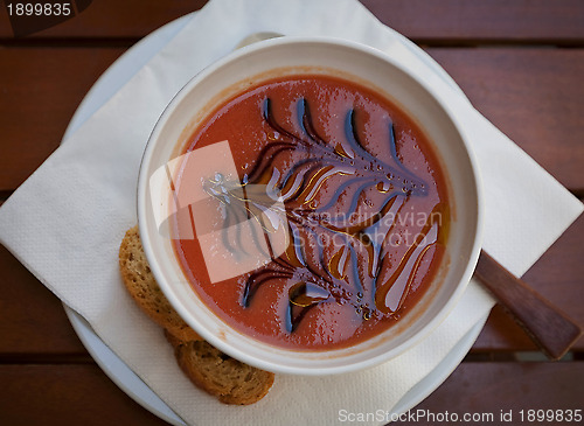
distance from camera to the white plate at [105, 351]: 434 mm
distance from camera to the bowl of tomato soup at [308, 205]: 394 mm
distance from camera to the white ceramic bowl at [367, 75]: 404 mm
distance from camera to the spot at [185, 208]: 393 mm
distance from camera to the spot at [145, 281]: 428 mm
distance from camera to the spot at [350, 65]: 404 mm
